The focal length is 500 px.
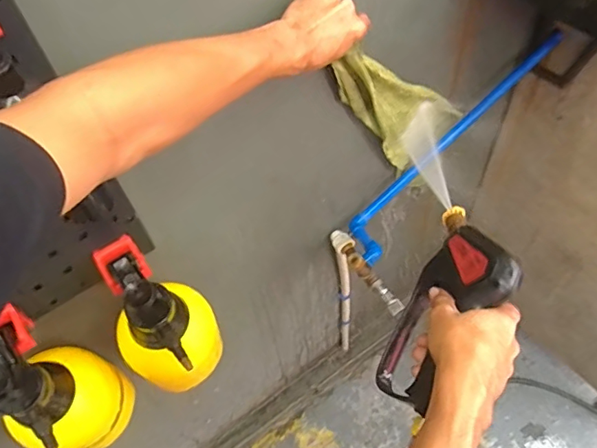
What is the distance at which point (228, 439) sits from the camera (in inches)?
55.12

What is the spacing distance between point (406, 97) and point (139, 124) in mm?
532

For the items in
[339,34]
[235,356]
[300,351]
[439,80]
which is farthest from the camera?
[300,351]

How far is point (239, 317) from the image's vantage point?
1.044m

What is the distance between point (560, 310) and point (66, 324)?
3.894ft

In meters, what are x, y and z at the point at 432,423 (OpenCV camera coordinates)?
(0.100, 0.149, 0.375)

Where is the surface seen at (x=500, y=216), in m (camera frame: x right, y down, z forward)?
(0.515, -0.020, 1.284)

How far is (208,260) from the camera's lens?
2.752 ft

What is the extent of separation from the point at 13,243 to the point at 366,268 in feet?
2.319

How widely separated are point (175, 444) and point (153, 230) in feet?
2.611

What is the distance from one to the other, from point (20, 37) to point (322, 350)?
1.193 m

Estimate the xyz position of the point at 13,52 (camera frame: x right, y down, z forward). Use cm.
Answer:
(-23.5, -14.2, 41.5)

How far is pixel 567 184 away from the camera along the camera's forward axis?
3.583ft

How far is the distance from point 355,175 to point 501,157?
1.563 ft

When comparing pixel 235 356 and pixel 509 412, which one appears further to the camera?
pixel 509 412

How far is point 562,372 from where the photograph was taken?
1.475 m

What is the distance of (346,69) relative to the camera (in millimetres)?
691

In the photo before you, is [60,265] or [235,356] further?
[235,356]

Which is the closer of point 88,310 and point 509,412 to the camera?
point 88,310

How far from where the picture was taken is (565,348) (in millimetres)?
1404

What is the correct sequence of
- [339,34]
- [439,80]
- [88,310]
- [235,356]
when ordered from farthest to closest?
[235,356] → [439,80] → [88,310] → [339,34]

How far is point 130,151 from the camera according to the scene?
36.1 cm

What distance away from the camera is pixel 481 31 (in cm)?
87.5
